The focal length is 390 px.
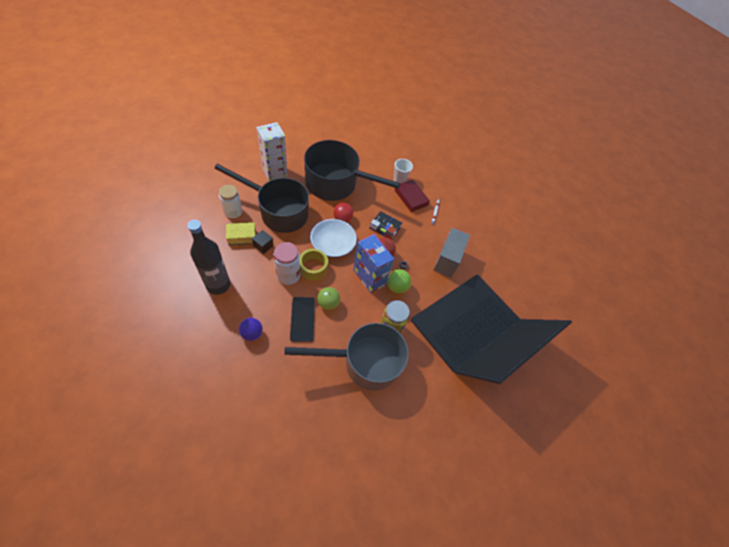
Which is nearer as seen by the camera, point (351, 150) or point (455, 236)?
point (455, 236)

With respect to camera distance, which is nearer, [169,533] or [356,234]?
[169,533]

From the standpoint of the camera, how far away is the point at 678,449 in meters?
1.14

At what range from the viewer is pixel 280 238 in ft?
4.43

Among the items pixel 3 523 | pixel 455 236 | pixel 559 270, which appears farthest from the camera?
pixel 559 270

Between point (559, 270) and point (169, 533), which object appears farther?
point (559, 270)

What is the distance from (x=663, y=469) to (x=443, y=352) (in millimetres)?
680

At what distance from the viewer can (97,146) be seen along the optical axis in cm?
146.5

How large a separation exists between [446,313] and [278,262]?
21.70 inches

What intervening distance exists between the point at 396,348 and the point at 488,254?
517 mm

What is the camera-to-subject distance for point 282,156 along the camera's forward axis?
1.40 m

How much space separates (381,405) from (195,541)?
53.5 centimetres

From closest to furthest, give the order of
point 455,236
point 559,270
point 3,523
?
point 3,523 < point 455,236 < point 559,270

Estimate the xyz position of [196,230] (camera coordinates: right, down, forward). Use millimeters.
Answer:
(-416, -107, 976)

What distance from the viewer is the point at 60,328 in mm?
1106

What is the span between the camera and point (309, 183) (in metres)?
1.44

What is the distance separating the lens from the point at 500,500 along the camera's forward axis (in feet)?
3.32

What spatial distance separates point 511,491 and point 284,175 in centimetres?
124.2

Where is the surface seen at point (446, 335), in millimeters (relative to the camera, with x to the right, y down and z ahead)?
(255, 191, 1222)

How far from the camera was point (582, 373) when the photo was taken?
122.4 centimetres

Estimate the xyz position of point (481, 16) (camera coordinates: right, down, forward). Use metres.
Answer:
(0.689, -1.510, 2.322)

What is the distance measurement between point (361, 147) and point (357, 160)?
209 millimetres

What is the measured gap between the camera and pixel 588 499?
3.412 feet
